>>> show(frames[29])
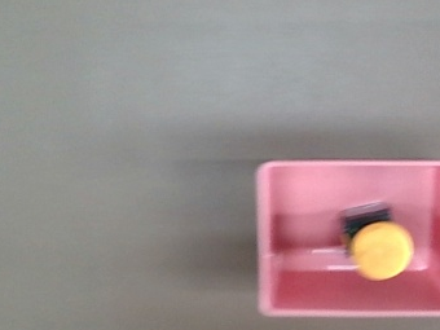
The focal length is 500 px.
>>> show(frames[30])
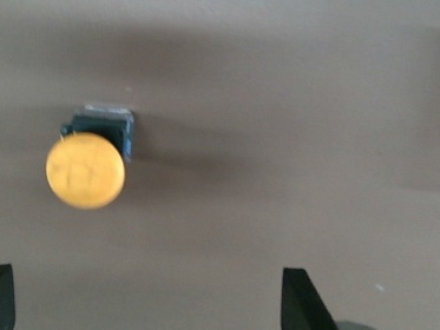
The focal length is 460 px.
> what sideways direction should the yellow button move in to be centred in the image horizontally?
Right.
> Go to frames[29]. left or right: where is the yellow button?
Right.
